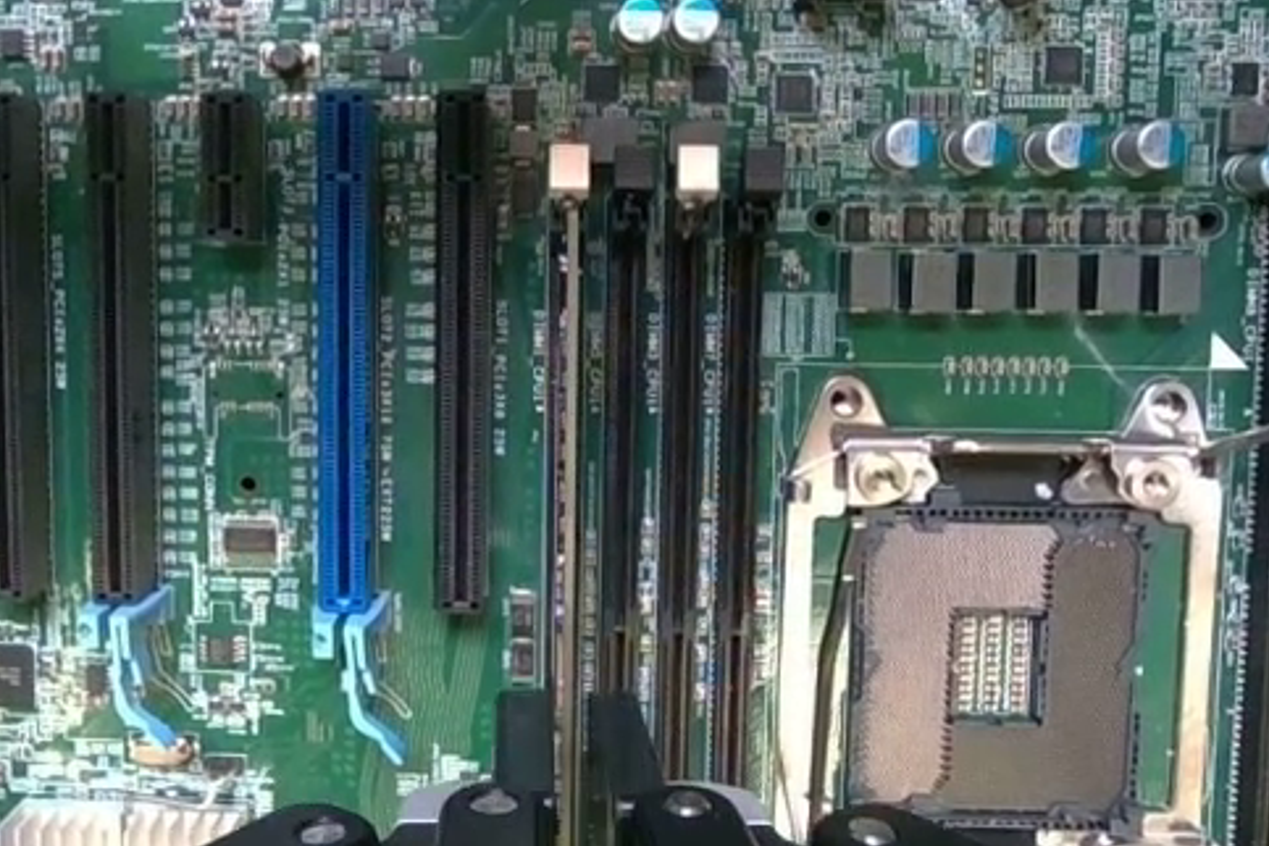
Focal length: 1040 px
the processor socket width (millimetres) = 49
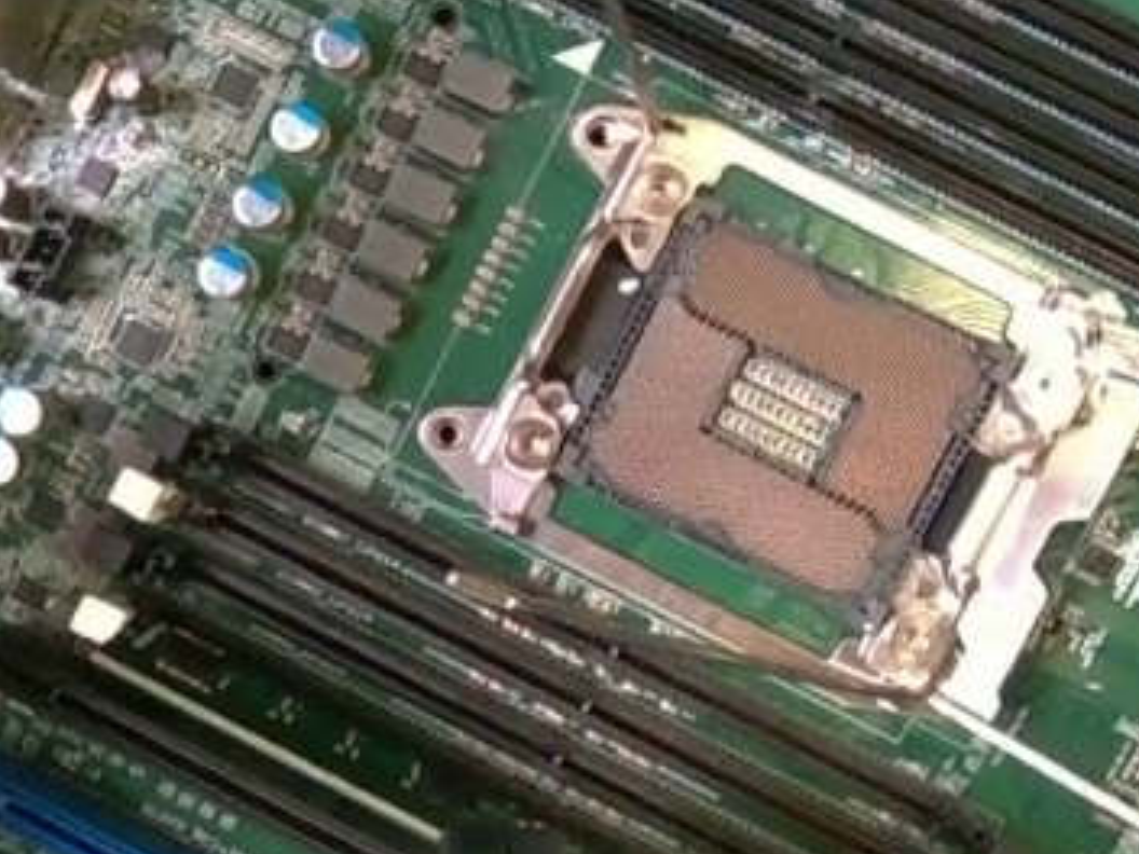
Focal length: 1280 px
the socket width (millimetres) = 59
